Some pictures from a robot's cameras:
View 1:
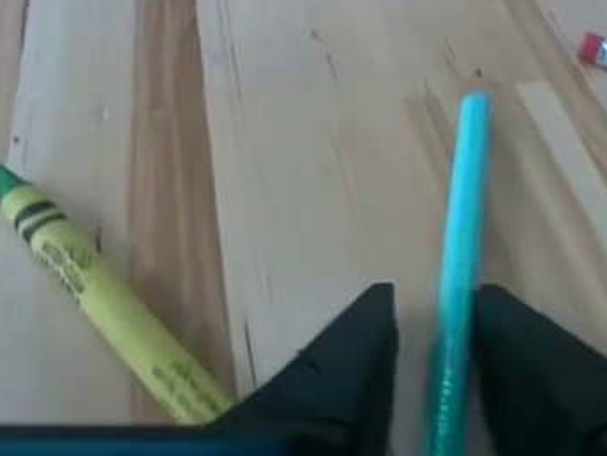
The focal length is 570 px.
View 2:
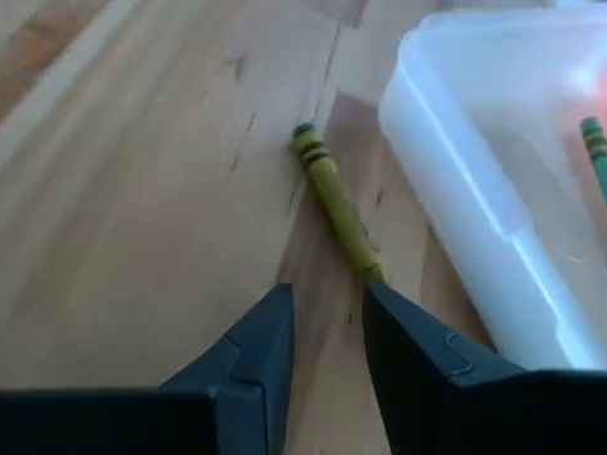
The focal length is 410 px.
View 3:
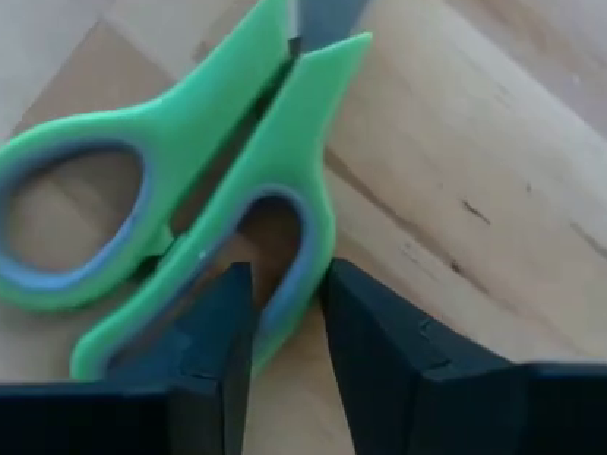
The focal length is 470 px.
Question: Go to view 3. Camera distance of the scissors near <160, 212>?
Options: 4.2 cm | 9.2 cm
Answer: 9.2 cm

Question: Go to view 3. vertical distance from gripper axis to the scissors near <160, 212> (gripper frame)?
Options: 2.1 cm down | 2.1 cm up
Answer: 2.1 cm up

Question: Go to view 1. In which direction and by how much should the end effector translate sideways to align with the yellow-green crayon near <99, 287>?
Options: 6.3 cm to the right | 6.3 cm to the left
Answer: 6.3 cm to the left

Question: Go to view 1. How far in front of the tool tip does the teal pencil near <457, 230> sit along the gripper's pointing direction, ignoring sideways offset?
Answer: 1.0 cm

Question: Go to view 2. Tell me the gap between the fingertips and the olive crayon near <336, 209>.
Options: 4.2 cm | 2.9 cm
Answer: 2.9 cm

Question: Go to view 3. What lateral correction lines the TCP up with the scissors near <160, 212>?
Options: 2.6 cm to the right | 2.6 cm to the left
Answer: 2.6 cm to the left

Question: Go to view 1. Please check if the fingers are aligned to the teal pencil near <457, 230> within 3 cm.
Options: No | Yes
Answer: Yes

